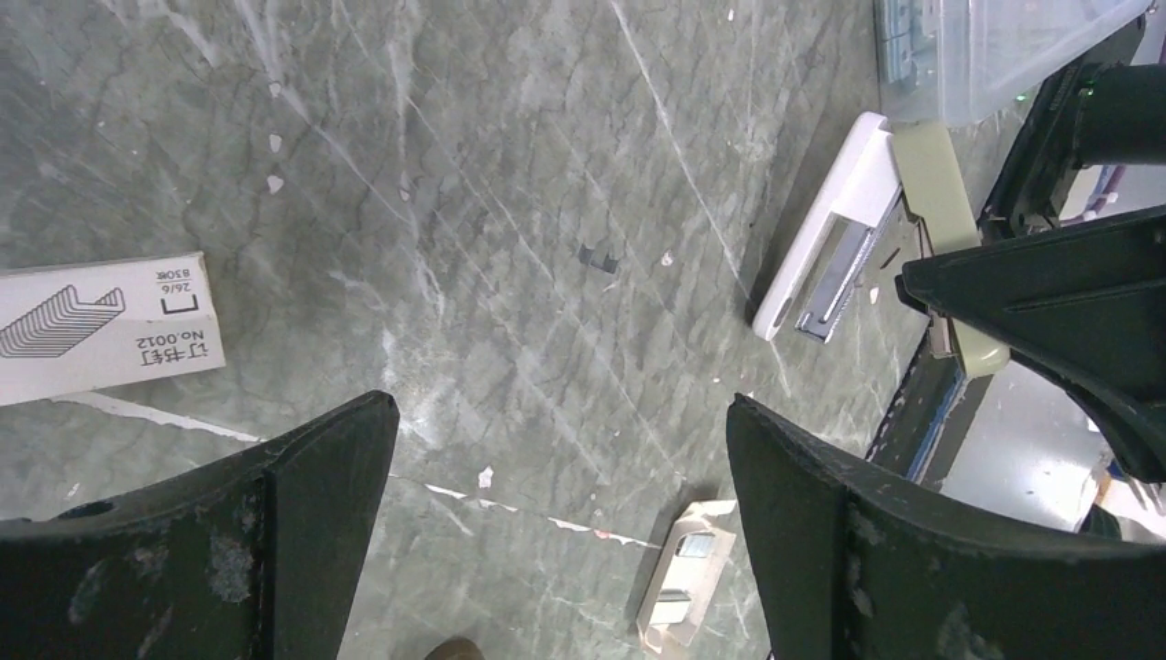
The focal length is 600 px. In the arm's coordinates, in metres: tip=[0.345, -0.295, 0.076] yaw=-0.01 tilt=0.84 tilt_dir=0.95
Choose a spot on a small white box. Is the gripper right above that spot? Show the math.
Small white box: at (107, 323)
Going straight down, the gripper lands at: (461, 347)
Offset right in the picture ≈ -0.091 m
Offset up in the picture ≈ 0.023 m
Picture right, in the arm's axes = (cos(yaw), sin(yaw)) = (cos(-0.01), sin(-0.01)) = (1.000, -0.010)
Picture up, in the arm's axes = (-sin(yaw), cos(yaw)) = (0.010, 1.000)
Move = offset right × picture right + offset up × picture up = -0.091 × (1.000, -0.010) + 0.023 × (0.010, 1.000) = (-0.091, 0.024) m
Target = tip + move = (0.345, -0.295) + (-0.091, 0.024) = (0.254, -0.271) m
Distance to move = √((-0.091)² + 0.024²) = 0.094 m
Lined up (within 0.02 m)? 0.094 ≥ 0.02, so no
